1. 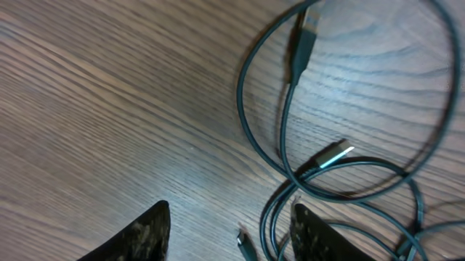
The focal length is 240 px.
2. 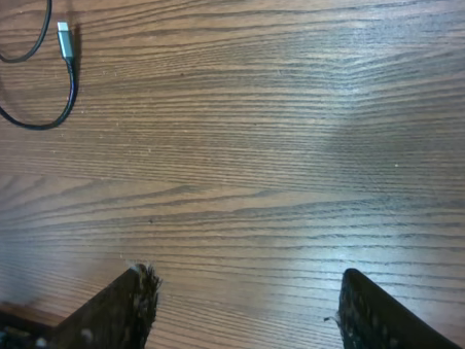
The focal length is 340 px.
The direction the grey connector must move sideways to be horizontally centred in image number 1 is left.
